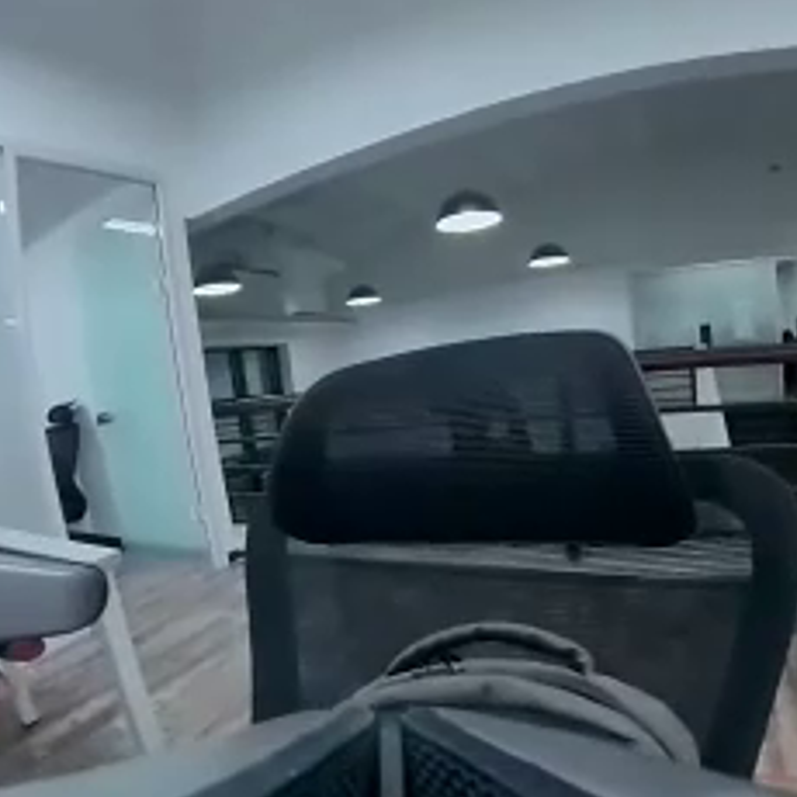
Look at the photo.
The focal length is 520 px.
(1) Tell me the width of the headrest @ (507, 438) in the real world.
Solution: 16.8 centimeters or so.
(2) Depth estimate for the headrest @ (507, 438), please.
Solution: Estimated at 39.9 centimeters.
